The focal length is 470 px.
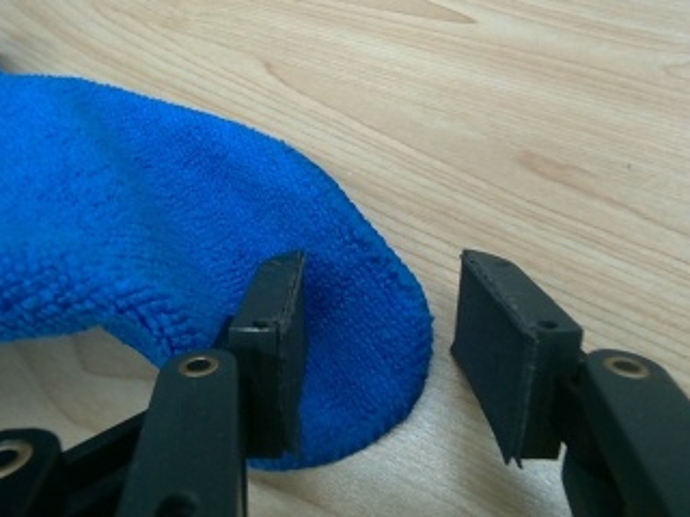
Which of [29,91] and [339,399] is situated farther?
[29,91]

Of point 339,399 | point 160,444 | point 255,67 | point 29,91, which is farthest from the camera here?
point 255,67

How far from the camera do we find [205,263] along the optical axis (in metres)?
0.099

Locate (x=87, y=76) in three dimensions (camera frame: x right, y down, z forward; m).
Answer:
(-0.091, -0.064, 0.163)

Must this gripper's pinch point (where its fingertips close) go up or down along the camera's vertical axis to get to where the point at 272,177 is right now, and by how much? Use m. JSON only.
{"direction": "up", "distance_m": 0.027}

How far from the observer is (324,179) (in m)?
0.109

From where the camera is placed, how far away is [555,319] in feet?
0.234

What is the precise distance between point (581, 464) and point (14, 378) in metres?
0.122

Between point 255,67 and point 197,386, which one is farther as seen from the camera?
point 255,67

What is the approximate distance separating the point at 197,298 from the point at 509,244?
0.079 metres

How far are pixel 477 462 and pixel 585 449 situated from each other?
0.122 feet

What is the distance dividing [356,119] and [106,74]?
0.092 m

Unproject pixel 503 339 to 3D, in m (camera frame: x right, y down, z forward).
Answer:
(0.026, 0.013, 0.076)

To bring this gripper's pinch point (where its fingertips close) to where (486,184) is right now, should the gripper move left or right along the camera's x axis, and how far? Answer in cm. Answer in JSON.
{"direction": "right", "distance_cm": 3.2}

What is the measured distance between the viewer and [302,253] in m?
0.098

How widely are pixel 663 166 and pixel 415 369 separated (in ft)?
0.320

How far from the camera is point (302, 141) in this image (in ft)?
0.469

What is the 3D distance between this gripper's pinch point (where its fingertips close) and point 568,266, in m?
0.049

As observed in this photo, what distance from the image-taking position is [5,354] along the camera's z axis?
11.4 cm

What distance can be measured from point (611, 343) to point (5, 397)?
143mm

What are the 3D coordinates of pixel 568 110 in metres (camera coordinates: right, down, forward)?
(0.068, -0.045, 0.143)

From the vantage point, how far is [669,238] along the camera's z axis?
0.120 m

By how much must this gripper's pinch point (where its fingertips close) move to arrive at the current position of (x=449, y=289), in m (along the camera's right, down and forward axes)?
(0.018, -0.001, 0.004)

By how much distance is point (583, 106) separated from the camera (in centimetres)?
14.4

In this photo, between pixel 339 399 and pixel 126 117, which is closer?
pixel 339 399

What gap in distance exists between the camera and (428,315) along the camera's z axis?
95 millimetres

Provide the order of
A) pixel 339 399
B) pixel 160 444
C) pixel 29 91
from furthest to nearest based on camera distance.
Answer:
pixel 29 91, pixel 339 399, pixel 160 444
